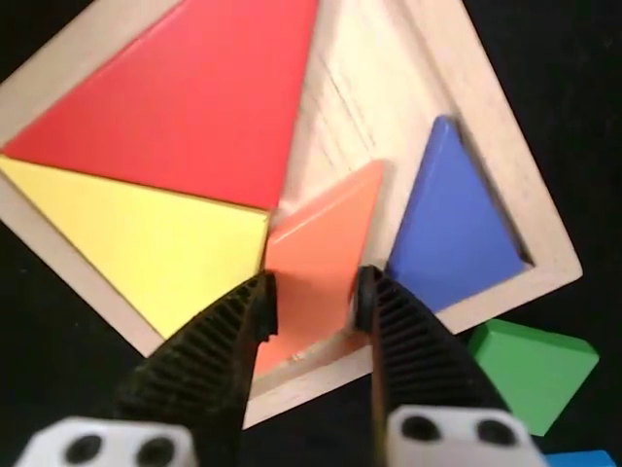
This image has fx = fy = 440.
Is it the case that pixel (161, 333) lies farther from the camera than the square wooden tray @ (505, 165)?
yes
